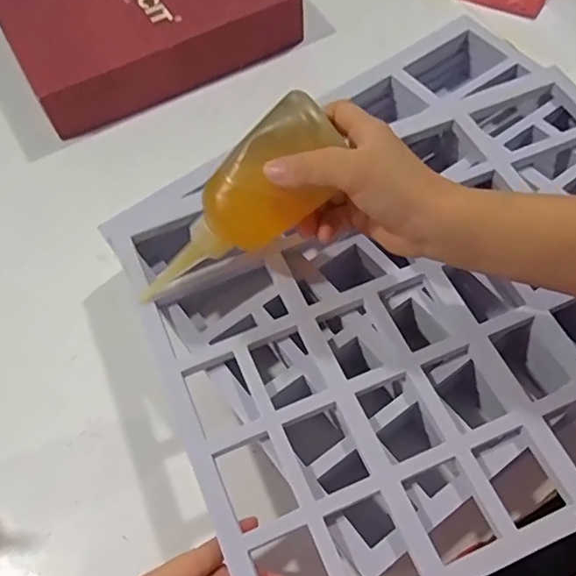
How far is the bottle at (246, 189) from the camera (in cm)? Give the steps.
Edge pixels: (144, 302), (328, 118)
Actual span ≈ 17.7 cm
Span in the image = sqrt((328 - 144)^2 + (302 - 118)^2) = 260 px
Focal length ≈ 520 px
Depth = focal length * actual span / span in the image = 520 * 17.7 / 260 = 35.4 cm
